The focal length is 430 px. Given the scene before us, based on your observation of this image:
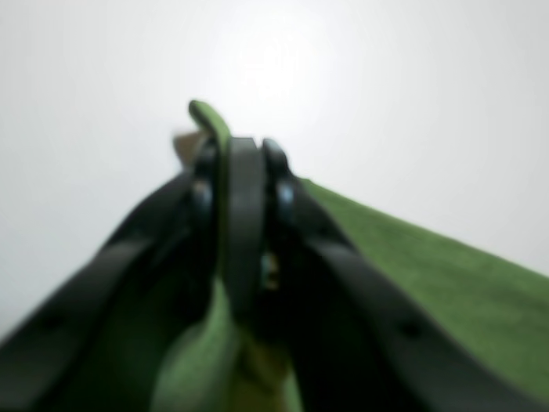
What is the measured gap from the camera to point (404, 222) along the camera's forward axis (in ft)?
0.422

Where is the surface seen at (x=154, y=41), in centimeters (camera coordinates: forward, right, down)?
(11.7, -3.4, -4.7)

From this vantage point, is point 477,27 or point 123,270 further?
point 477,27

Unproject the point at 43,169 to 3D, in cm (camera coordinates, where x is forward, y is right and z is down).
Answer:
(11.0, -6.3, -1.0)

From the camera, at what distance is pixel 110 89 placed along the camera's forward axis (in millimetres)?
114

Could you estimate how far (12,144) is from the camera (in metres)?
0.109

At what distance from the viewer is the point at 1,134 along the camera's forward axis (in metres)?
0.108

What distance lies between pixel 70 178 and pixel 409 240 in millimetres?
98

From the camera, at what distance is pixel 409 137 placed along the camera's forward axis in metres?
0.131

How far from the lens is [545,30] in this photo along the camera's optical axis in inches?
5.51

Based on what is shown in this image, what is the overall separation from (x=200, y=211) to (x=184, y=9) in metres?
0.063

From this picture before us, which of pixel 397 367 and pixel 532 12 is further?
pixel 532 12

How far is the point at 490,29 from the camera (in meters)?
0.137

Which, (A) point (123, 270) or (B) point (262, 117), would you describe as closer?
(A) point (123, 270)

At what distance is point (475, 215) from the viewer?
5.22 inches

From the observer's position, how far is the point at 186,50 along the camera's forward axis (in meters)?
0.119

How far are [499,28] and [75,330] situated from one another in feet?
0.475

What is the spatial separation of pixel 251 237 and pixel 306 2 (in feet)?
0.244

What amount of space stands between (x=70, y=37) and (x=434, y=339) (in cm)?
11.5

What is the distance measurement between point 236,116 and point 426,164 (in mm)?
58

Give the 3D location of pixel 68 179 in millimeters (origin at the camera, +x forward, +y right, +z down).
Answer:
(111, -57, -7)
